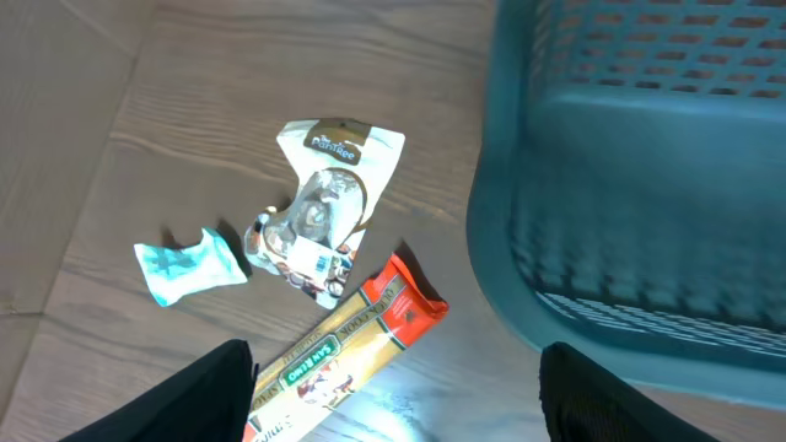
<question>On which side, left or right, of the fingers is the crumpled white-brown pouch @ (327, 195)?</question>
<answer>left</answer>
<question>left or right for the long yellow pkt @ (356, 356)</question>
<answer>left</answer>
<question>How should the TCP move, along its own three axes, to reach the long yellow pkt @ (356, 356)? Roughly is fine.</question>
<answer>4 centimetres left, then 25 centimetres down, then 25 centimetres forward</answer>
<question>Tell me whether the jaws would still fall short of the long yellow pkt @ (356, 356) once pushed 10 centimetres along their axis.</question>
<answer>yes</answer>
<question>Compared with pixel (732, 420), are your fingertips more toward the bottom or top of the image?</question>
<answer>top</answer>
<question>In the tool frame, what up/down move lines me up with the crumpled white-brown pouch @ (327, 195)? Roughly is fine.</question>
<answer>11 centimetres down</answer>
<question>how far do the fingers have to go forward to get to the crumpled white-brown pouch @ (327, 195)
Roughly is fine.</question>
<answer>~37 centimetres</answer>
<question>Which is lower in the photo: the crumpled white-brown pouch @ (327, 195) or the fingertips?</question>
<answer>the fingertips</answer>
